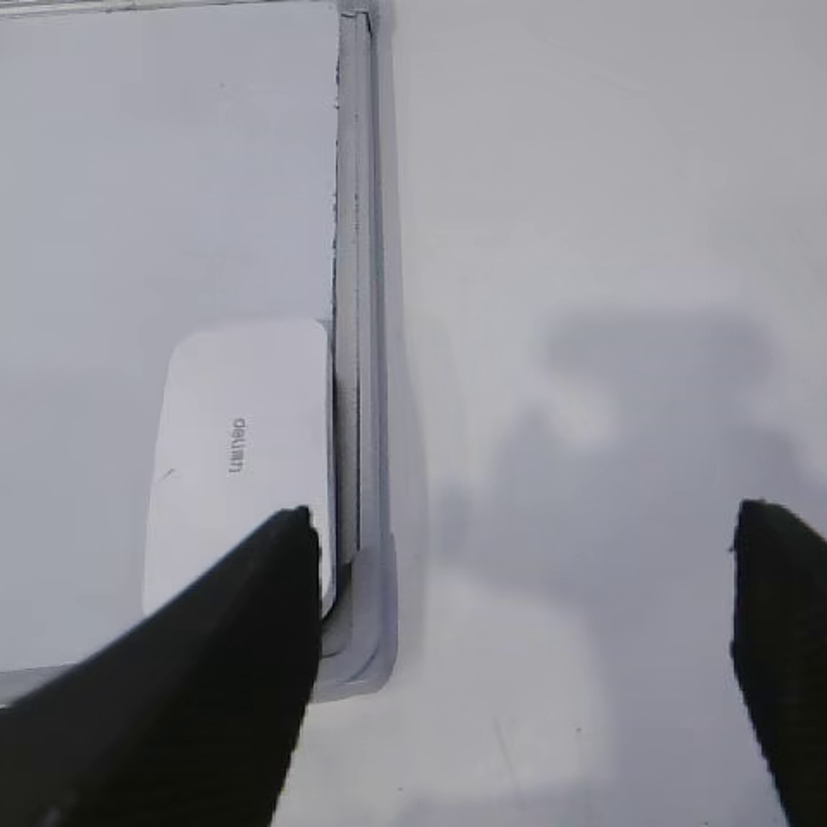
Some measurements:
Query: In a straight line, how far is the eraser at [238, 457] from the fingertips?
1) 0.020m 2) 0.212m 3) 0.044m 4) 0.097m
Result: 2) 0.212m
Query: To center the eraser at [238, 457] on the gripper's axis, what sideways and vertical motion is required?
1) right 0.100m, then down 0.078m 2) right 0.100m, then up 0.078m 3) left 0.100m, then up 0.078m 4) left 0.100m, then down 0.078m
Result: 4) left 0.100m, then down 0.078m
